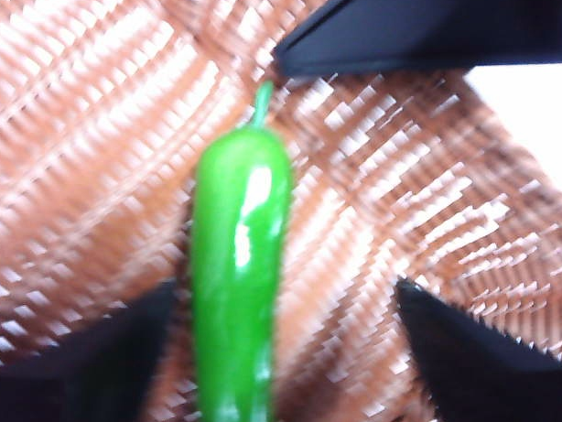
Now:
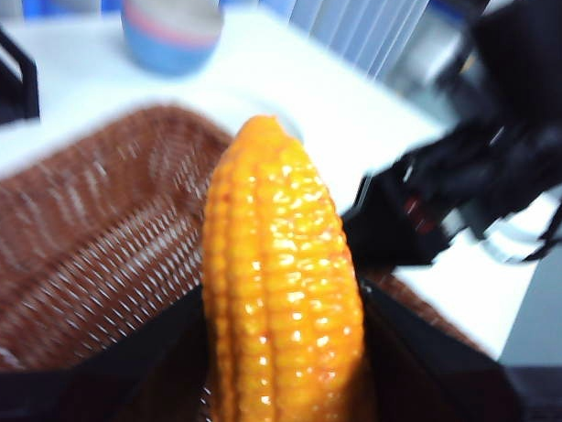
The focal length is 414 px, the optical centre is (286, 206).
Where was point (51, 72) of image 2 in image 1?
out of view
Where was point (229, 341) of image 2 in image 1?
moved
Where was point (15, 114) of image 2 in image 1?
out of view
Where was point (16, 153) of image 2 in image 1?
out of view
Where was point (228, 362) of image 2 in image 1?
moved
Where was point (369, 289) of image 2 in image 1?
on the gripper
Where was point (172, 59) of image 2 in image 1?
out of view
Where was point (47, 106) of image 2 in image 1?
out of view
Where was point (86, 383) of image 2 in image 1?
on the gripper
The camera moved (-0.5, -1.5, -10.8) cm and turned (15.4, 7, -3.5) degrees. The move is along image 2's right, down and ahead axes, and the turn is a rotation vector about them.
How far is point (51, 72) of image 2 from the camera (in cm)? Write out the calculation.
Match in image 1: out of view, so can't triangulate
Estimated depth ≈ 56.6 cm
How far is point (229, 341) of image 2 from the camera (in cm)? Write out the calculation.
Match in image 1: it moved, so can't triangulate
Estimated depth ≈ 9.4 cm
